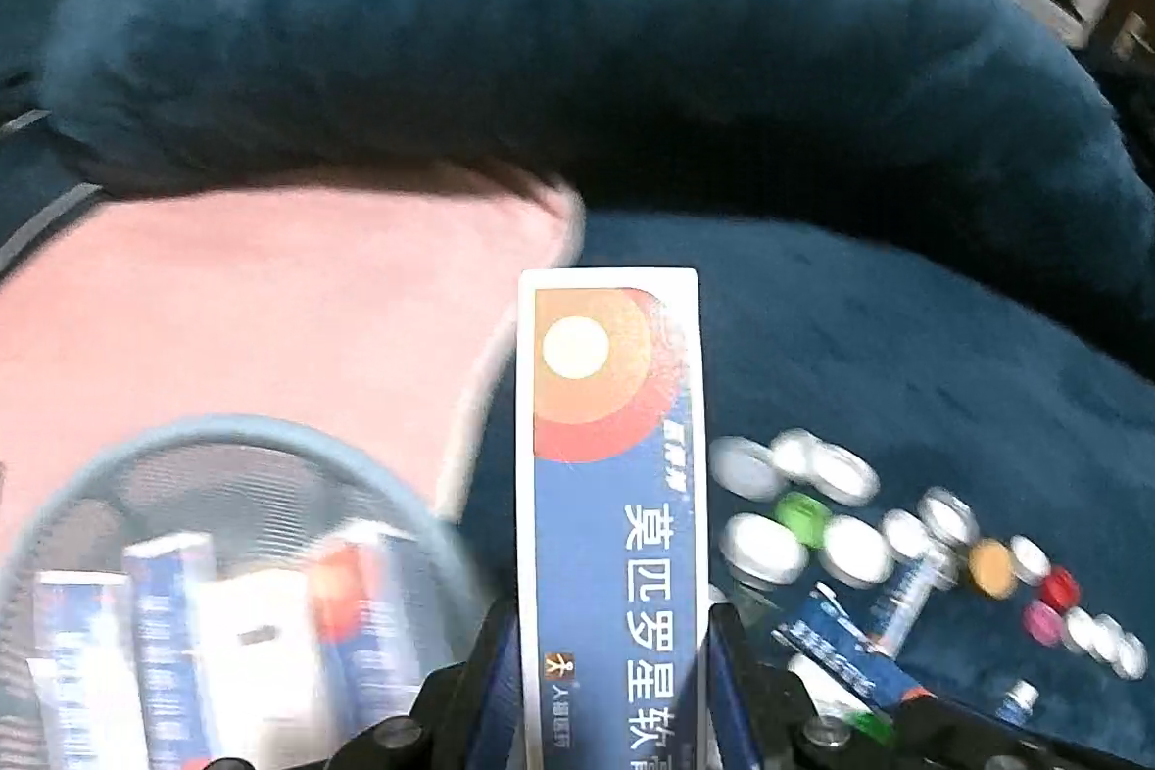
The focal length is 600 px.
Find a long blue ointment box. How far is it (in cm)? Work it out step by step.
Location: (612, 558)
Endpoints: (523, 576), (707, 571)
Size in the image = √((707 - 523)² + (576 - 571)²) = 184 px
Actual size ≈ 3.5 cm
Depth = focal length · actual size / size in the image = 600 · 3.5 / 184 = 11.4 cm
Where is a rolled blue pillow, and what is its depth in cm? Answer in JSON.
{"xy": [524, 12], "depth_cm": 33.4}
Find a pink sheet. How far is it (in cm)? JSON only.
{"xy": [230, 304], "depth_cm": 34.7}
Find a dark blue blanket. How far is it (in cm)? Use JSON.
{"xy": [917, 362], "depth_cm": 46.7}
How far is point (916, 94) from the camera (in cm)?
38.8
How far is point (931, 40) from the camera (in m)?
0.354
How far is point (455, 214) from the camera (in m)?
0.452
